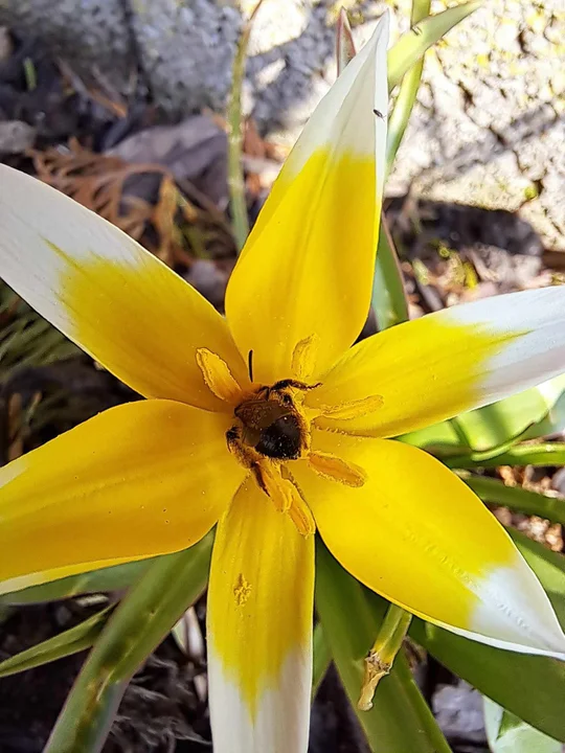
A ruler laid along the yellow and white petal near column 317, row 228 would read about 1.3 inches.
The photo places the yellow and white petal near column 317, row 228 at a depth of 3.8 inches.
